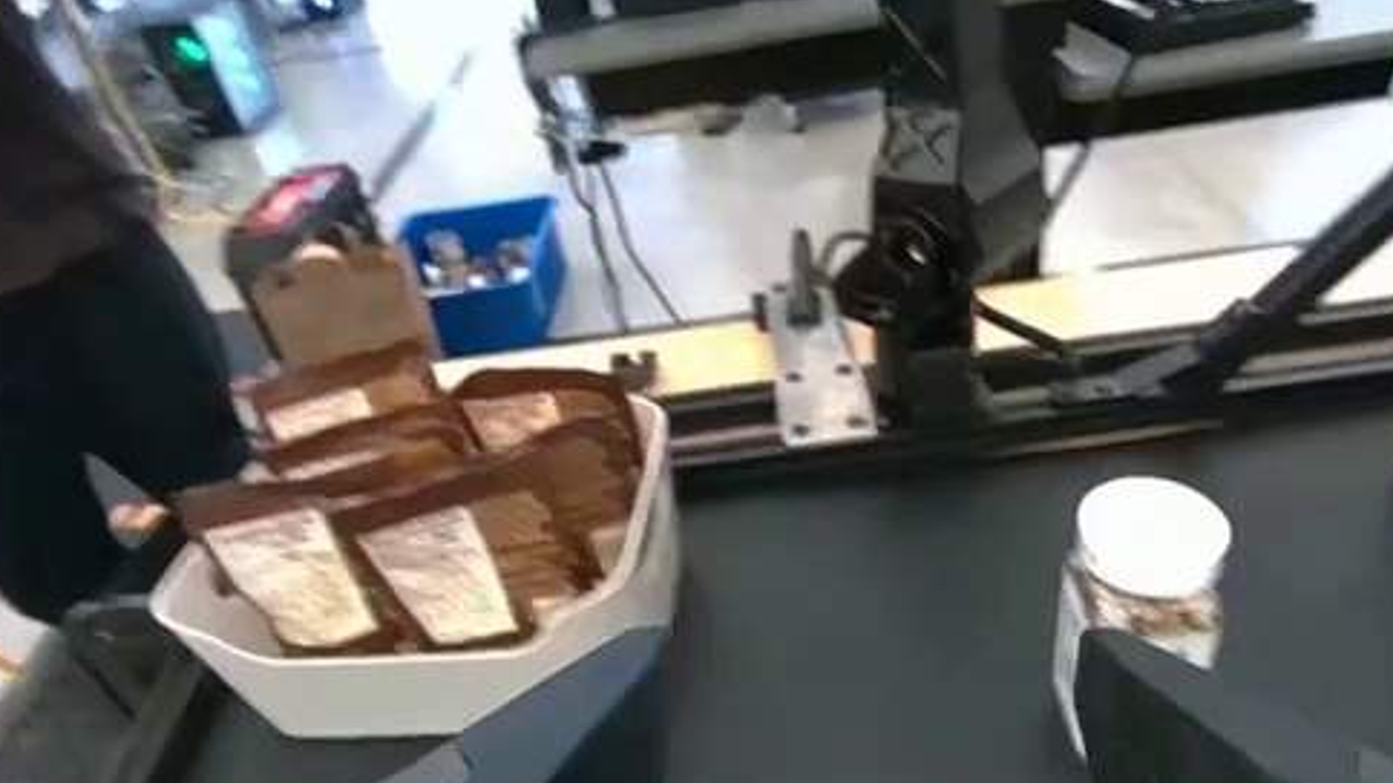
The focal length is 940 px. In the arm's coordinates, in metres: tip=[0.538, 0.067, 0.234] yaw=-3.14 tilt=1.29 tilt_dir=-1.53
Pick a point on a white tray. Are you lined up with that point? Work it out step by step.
White tray: pixel (427, 669)
Spot straight below the gripper: below the picture
Error right in the picture ≈ -0.180 m
Error up in the picture ≈ 0.182 m
Picture right, in the arm's axes = (cos(yaw), sin(yaw)) = (cos(-3.14), sin(-3.14)) = (-1.000, -0.002)
Picture up, in the arm's axes = (-sin(yaw), cos(yaw)) = (0.002, -1.000)
Move = error right × picture right + error up × picture up = -0.180 × (-1.000, -0.002) + 0.182 × (0.002, -1.000) = (0.180, -0.182) m
Goal = tip + move = (0.538, 0.067) + (0.180, -0.182) = (0.718, -0.115) m
Distance to move = √(0.180² + (-0.182)²) = 0.256 m
Lined up (within 0.02 m)? 0.256 ≥ 0.02, so no
